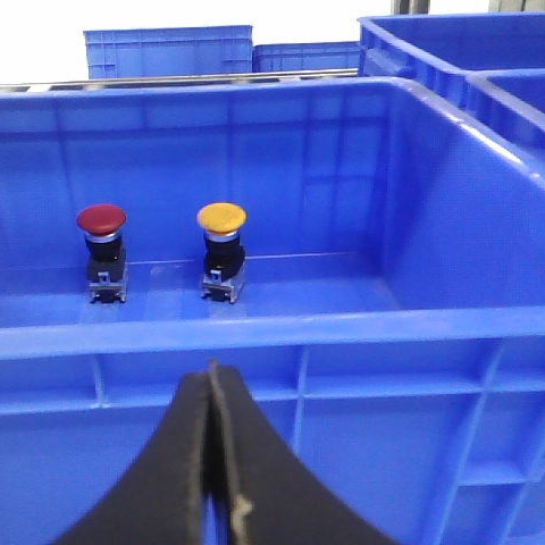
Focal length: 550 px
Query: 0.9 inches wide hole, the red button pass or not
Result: no
